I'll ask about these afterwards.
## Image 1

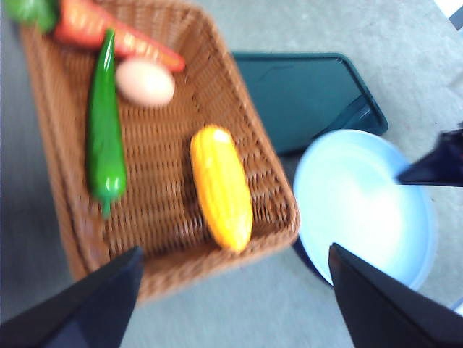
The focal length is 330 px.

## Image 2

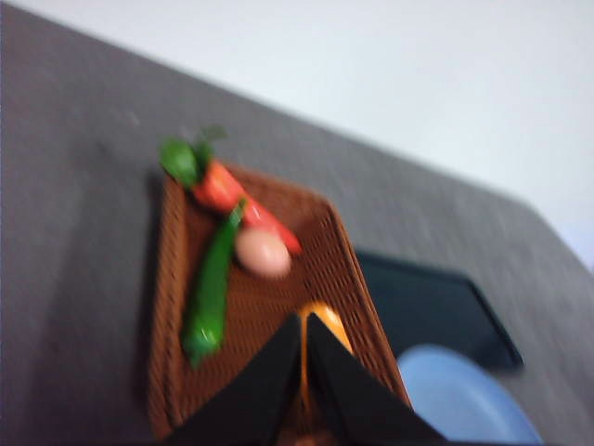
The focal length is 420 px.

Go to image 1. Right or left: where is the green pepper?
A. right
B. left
B. left
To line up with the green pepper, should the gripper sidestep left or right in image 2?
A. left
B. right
A. left
